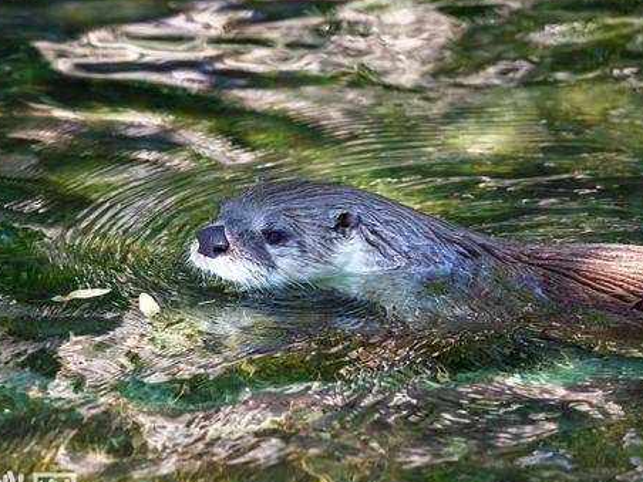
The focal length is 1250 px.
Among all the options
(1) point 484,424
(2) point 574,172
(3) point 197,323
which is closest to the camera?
(1) point 484,424

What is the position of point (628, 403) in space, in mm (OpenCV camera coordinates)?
(988, 523, 3985)

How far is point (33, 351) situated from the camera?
174 inches

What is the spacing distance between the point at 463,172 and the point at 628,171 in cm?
79

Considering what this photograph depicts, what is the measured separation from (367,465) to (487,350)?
96 centimetres

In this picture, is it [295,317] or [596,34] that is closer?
[295,317]

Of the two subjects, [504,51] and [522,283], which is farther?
[504,51]

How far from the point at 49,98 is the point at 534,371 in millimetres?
3860

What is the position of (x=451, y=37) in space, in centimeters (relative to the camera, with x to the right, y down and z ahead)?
(83, -130, 797)

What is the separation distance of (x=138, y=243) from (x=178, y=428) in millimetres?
1736

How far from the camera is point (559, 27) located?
26.6 feet

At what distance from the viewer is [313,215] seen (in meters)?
4.96

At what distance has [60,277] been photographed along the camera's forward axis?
16.7 ft

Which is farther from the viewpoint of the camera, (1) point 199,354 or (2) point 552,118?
(2) point 552,118

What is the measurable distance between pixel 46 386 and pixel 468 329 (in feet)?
5.04

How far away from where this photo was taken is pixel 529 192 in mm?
5744

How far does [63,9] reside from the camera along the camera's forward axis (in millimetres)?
8506

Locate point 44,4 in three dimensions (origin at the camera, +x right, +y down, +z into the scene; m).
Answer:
(-1.89, -1.61, 8.60)

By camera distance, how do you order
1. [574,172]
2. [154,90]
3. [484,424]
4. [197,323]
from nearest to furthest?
[484,424]
[197,323]
[574,172]
[154,90]

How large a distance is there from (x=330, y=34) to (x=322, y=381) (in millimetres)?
4286

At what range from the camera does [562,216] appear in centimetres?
547

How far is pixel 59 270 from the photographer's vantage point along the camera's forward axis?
514 centimetres

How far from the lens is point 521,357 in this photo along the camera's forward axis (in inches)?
173
